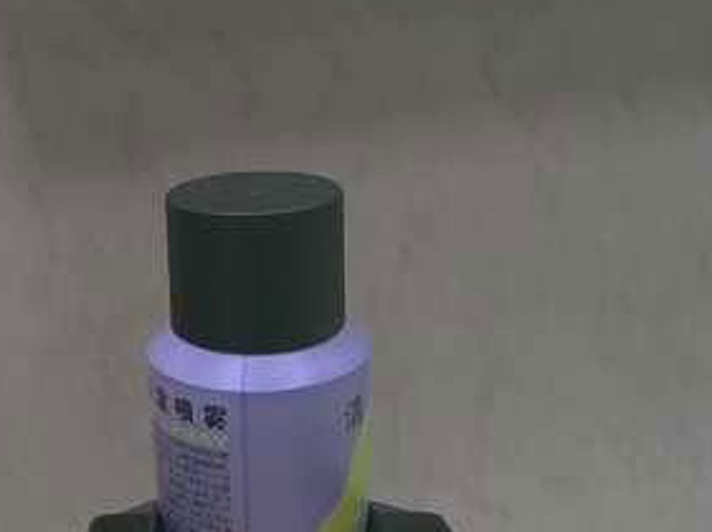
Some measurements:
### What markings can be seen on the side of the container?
It has dark printed Chinese characters, smaller lines of text and a yellow-green patch.

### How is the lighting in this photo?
Dim and a bit dull

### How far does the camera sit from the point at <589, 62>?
48.5 cm

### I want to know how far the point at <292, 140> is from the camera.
46.3 cm

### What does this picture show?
A purple bottle with a dark cap stands in front of a plain greyish surface, with dark gripper tips on either side of it at the bottom edge.

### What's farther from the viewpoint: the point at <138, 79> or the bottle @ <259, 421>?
the point at <138, 79>

